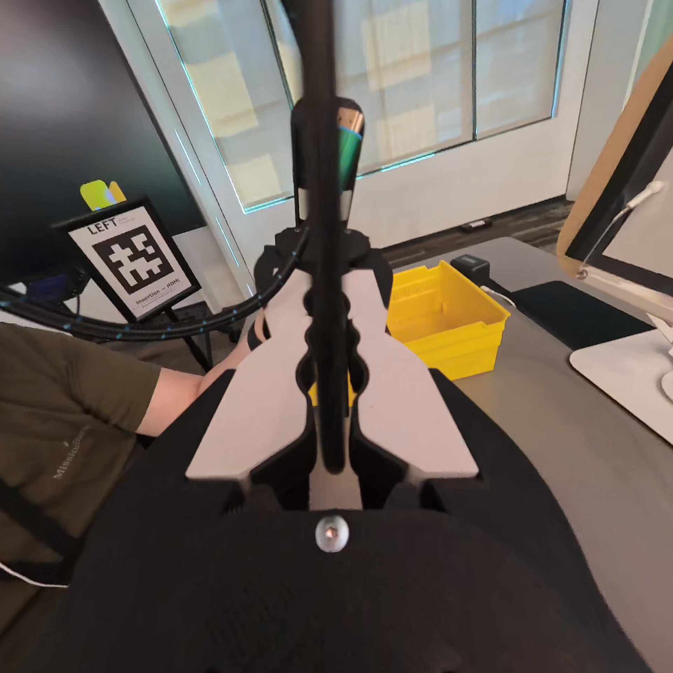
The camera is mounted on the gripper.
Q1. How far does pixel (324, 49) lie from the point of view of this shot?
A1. ~74mm

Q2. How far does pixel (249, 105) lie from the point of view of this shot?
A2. ~2323mm

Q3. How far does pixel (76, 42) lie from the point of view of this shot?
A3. ~986mm

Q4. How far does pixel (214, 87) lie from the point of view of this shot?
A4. ~2241mm

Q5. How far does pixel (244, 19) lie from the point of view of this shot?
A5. ~2066mm

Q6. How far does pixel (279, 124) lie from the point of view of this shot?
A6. ~2409mm

